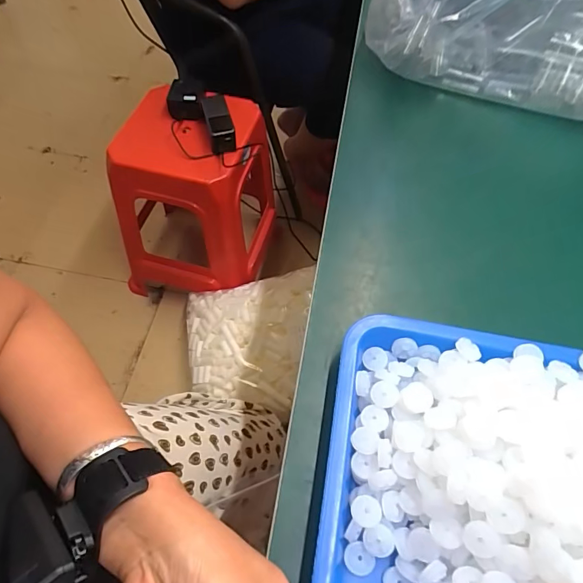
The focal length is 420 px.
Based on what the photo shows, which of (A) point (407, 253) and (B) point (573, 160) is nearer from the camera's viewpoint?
(A) point (407, 253)

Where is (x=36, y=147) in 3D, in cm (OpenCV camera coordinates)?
(-106.0, -59.3, 166.7)

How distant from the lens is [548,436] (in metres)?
0.304

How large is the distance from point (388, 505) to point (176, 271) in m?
0.942

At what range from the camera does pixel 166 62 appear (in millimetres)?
2205

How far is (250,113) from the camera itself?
3.560 ft

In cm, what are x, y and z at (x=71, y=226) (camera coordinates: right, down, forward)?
(-99.9, -29.1, 181.5)

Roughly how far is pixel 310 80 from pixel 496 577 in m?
1.358

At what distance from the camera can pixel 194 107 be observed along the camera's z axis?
0.984 metres

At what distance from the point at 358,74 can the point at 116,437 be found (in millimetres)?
597

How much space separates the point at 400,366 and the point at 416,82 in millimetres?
460

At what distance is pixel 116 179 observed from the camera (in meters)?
0.955

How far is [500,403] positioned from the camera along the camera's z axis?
12.73 inches

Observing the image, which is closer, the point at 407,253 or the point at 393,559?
the point at 393,559

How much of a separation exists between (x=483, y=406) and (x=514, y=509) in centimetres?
7.1

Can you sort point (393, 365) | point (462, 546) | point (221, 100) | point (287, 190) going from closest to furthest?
point (462, 546), point (393, 365), point (221, 100), point (287, 190)

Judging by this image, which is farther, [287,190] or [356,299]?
[287,190]

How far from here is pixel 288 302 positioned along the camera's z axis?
39.10 inches

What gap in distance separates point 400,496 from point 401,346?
125 millimetres

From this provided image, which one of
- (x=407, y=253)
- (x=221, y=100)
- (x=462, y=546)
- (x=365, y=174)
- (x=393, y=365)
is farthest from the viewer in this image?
(x=221, y=100)

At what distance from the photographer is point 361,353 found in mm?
381

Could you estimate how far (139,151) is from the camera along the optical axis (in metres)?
0.939

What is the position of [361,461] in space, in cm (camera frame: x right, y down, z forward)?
(5.1, 12.9, 31.5)
